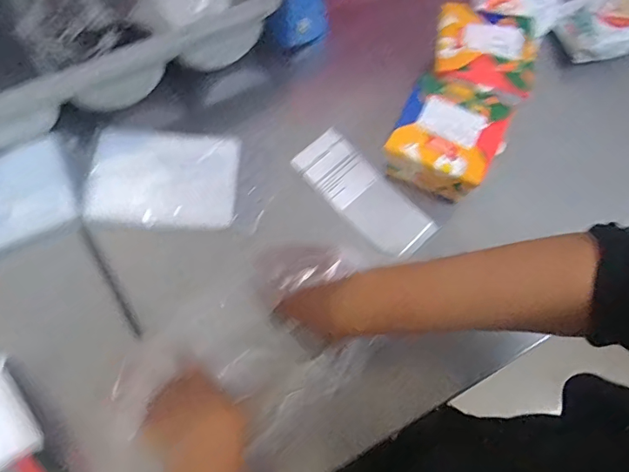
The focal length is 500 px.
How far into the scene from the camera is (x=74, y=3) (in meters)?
0.513

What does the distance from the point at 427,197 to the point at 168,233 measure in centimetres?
27.6

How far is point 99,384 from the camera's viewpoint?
1.546 ft

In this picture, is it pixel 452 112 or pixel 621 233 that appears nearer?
pixel 621 233

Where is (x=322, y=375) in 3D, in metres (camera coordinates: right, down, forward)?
(0.006, 0.113, 0.402)

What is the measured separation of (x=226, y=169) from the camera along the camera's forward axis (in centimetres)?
53.1

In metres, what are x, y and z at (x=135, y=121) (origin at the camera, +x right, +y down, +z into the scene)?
(-0.196, -0.125, 0.548)

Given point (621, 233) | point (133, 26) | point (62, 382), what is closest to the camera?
point (621, 233)

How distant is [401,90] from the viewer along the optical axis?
67.3 cm

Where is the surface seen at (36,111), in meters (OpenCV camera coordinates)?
(-0.288, -0.129, 0.523)

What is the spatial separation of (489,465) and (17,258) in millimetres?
552

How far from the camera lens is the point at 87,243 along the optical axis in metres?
0.507

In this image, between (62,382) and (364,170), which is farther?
(364,170)

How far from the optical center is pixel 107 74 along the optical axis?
1.726ft

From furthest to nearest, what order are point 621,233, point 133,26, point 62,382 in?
point 133,26, point 62,382, point 621,233

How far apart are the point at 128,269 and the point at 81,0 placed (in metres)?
0.277

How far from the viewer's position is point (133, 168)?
0.531m

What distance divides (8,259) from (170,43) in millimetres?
273

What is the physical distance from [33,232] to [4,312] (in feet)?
0.273

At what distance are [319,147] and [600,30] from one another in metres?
0.365

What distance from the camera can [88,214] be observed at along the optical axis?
51.4 centimetres

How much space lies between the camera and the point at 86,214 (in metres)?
0.514
